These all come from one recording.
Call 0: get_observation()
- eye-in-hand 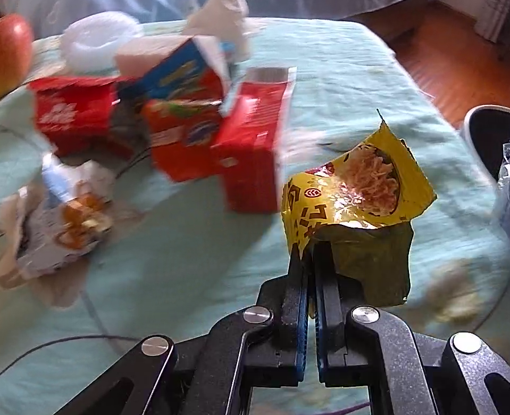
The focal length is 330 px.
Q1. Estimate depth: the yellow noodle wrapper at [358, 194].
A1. 0.107 m

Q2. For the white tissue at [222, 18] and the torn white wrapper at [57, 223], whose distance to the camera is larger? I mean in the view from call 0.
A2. the white tissue

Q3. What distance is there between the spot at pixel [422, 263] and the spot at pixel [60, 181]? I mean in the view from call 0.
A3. 0.195 m

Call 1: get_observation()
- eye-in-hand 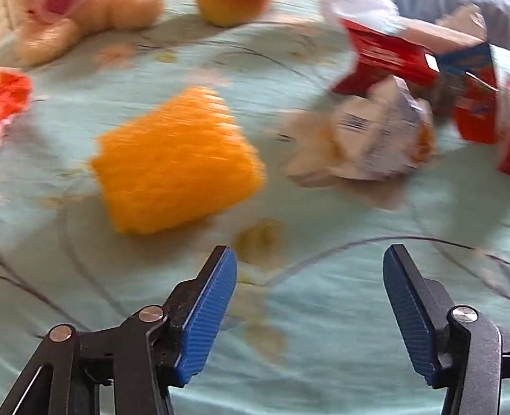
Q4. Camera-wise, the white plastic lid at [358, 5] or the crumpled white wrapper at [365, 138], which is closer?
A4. the crumpled white wrapper

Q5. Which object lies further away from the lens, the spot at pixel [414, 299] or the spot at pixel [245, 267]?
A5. the spot at pixel [245, 267]

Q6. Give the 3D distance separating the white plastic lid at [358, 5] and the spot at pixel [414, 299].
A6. 0.310 m

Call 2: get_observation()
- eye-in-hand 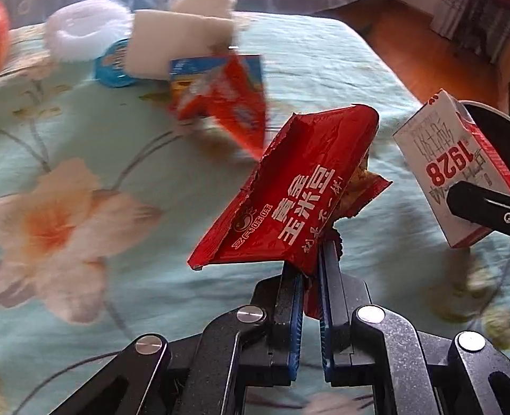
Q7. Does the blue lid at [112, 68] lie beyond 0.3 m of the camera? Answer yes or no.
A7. no

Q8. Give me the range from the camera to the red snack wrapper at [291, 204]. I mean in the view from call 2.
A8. 0.106 m

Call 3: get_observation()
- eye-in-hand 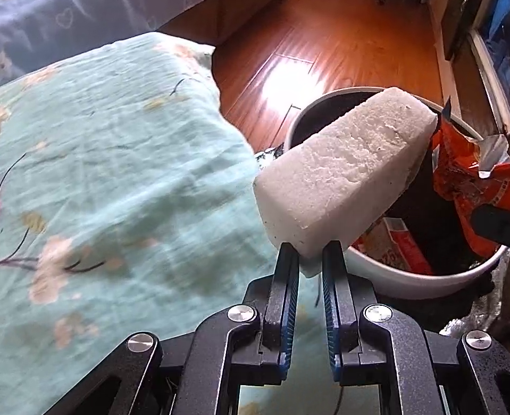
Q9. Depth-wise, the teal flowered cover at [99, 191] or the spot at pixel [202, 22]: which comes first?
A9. the teal flowered cover at [99, 191]

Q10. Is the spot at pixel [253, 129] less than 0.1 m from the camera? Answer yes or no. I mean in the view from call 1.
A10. no

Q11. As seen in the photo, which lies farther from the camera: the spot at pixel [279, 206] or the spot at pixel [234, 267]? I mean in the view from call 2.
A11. the spot at pixel [234, 267]

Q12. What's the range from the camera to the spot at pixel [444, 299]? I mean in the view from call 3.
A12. 0.191 m

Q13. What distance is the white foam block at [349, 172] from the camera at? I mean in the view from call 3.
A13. 0.103 m

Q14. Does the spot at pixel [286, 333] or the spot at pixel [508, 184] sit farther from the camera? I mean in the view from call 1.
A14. the spot at pixel [508, 184]

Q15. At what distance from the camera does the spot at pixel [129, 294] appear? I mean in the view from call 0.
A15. 0.155 m

